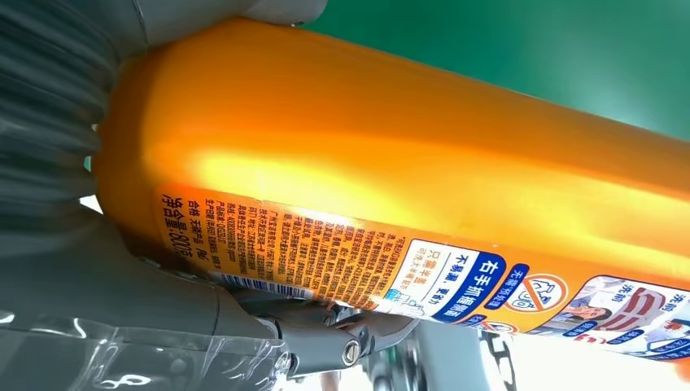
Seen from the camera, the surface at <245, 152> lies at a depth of 8.0 centimetres.
